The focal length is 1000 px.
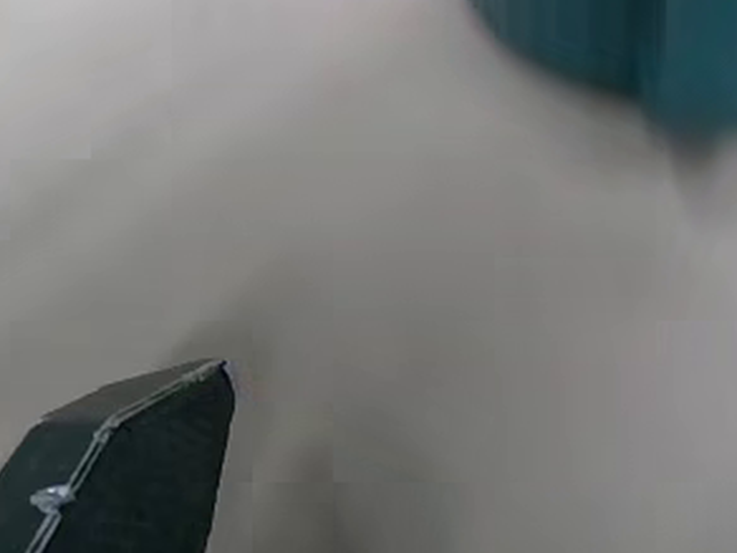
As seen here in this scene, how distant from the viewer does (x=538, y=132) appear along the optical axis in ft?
0.476

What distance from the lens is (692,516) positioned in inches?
4.05

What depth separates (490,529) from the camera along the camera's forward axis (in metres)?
0.105

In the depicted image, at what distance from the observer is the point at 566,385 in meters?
0.116

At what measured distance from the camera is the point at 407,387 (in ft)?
0.387

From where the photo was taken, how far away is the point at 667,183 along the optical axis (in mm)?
135

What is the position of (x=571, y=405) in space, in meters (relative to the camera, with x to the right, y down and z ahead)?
(0.024, 0.015, 0.114)

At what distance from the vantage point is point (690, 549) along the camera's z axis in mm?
100

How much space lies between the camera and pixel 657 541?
0.334ft

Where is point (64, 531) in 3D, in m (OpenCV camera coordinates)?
(-0.020, 0.017, 0.068)

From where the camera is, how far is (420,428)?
11.4cm

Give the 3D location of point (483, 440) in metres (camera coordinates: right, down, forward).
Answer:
(0.013, 0.019, 0.112)

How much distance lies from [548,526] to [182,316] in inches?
2.09
